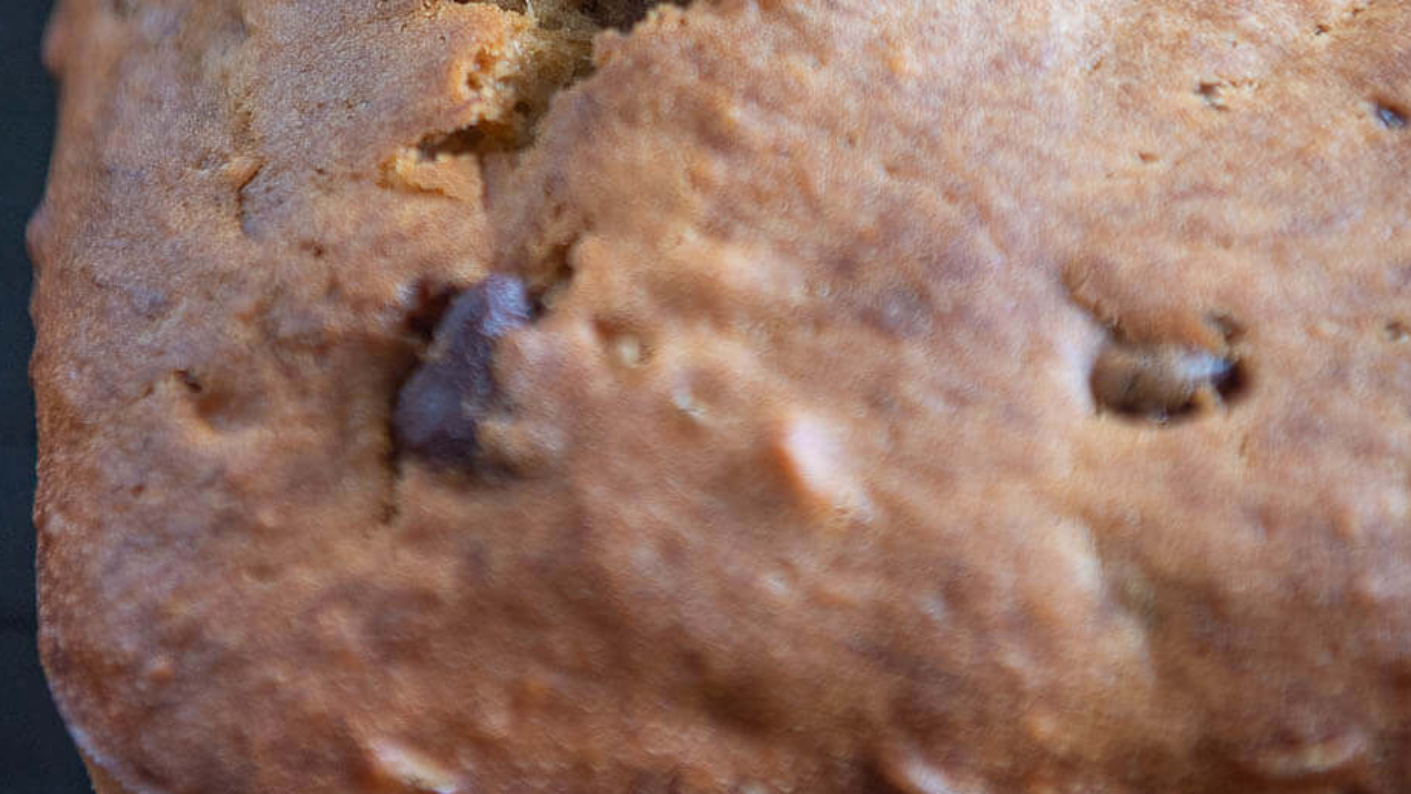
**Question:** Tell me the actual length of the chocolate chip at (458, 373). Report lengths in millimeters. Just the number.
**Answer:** 10

